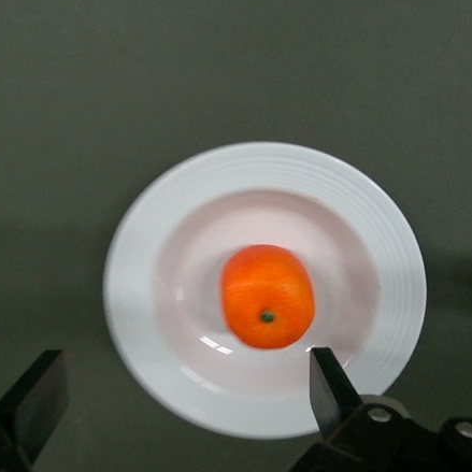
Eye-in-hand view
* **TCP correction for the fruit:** 4.1 cm right / 0.9 cm up.
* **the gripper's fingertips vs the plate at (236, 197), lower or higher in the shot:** Lower.
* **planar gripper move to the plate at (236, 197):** 2.4 cm right / 6.6 cm up.
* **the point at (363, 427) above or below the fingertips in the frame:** Below.
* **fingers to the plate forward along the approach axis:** 12.6 cm.
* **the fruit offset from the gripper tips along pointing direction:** 9.2 cm.
